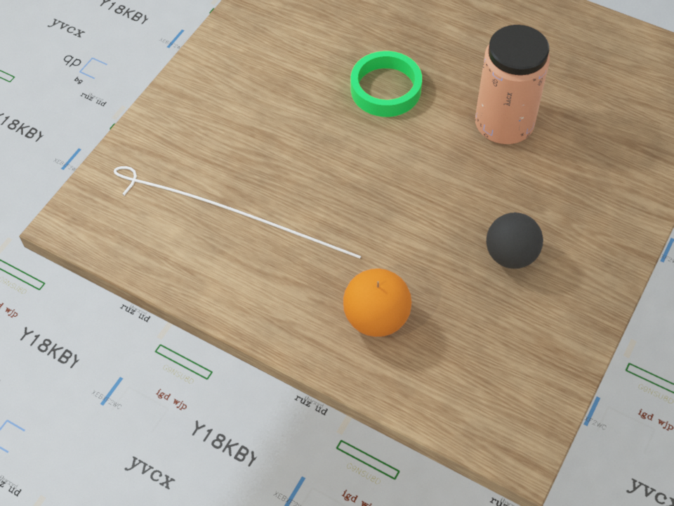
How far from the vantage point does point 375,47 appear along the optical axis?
1.43 meters

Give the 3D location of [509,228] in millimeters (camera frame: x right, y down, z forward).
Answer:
(199, -28, 1189)

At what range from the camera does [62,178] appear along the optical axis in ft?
7.12

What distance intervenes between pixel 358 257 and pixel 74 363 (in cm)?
89.5

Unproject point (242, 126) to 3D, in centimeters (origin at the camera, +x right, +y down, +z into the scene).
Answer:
(-12.4, -16.6, 135.6)

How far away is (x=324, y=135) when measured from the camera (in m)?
1.35

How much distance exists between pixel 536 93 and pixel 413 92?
17.3 centimetres

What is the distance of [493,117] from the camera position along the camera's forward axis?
1.29 m

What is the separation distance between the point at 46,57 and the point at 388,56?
4.024ft

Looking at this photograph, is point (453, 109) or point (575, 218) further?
point (453, 109)

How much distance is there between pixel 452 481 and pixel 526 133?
0.74 meters

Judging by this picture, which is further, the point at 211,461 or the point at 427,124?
the point at 211,461

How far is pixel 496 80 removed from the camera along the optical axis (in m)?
1.24

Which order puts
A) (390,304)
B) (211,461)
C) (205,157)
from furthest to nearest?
(211,461) → (205,157) → (390,304)

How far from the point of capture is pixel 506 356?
3.853 feet

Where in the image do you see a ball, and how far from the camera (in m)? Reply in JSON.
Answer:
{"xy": [514, 240], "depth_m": 1.184}

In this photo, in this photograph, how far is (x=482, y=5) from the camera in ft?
4.81

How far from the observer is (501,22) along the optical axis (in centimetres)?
144.9
